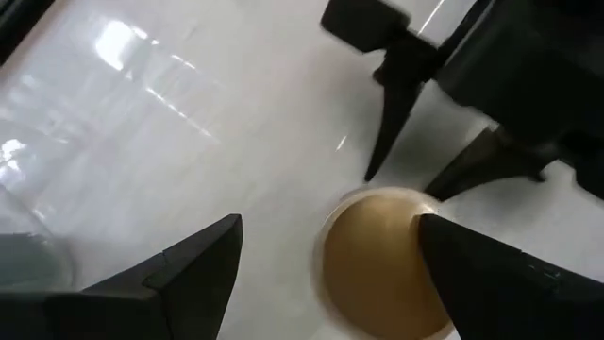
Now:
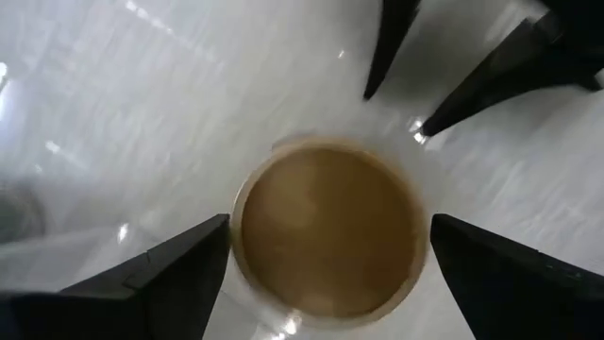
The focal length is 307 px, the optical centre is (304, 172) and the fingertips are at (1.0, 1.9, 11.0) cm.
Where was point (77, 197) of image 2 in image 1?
[115, 257]
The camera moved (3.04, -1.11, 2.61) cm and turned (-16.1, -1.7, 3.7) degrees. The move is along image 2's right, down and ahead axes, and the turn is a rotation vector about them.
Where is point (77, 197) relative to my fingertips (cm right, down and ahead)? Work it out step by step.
Match in image 1: (115, 257)
Lens distortion: small
Corrected for the turn = (115, 257) rotated by (16.1, 1.7, -3.7) degrees = (138, 179)
Parallax in x = 138 - 77 = 61 px
Pixels from centre = 138 - 304 = -166 px
Depth = (focal length * move right - pixels from centre * move ahead) / parallax = (307 * 3.04 - (-166) * 2.61) / 61 = (933.28 - (-433.26)) / 61 = 1366.54 / 61 = 22.4 cm
Right of the camera ≈ -16.8 cm
Down from the camera ≈ 1.9 cm
From the fingertips = (right, down, depth) - fingertips = (-16.8, 1.9, 22.4) - (1.0, 1.9, 11.0) = (-17.8, 0.0, 11.4) cm
Would the fingertips close on that exact spot? no
